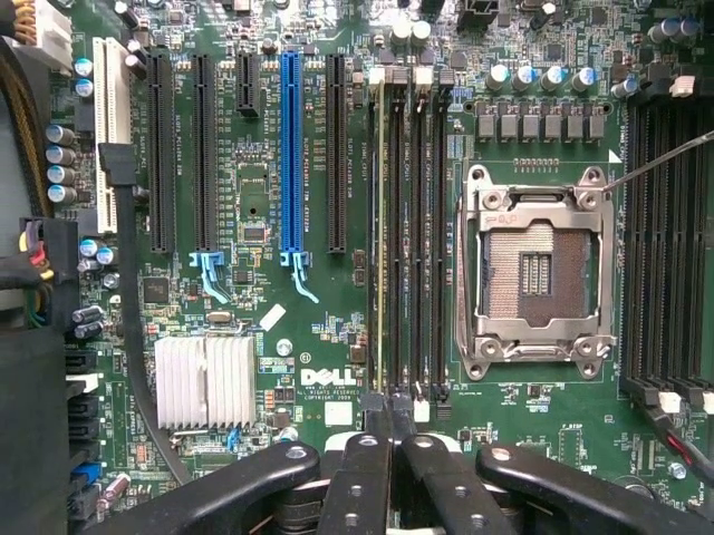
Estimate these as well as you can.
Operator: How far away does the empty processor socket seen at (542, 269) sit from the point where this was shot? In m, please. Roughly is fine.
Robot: ~0.21 m
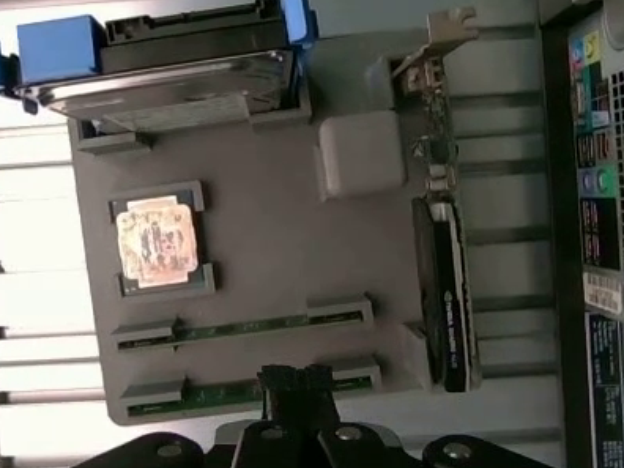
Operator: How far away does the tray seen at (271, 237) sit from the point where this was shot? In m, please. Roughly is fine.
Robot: ~0.36 m
